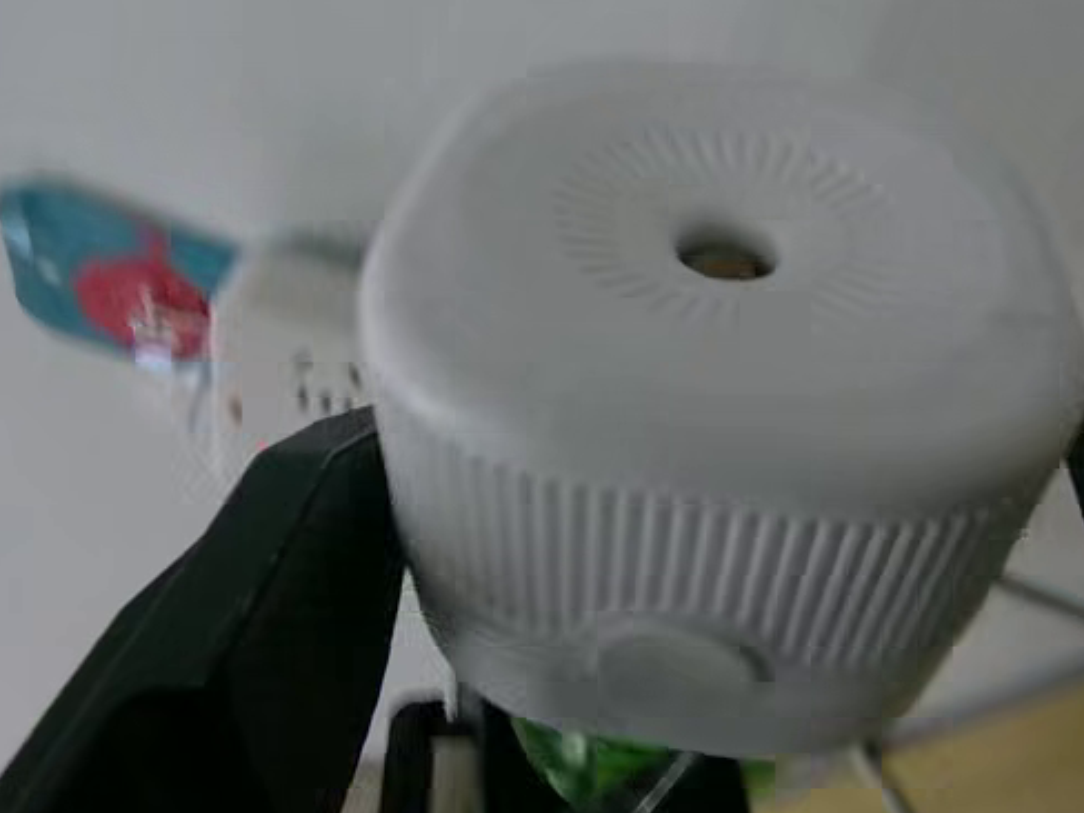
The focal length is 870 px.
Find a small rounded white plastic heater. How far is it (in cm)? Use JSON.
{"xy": [725, 349], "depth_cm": 6.7}
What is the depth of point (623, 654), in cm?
7.2
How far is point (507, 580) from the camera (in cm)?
7.1
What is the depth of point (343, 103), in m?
0.209
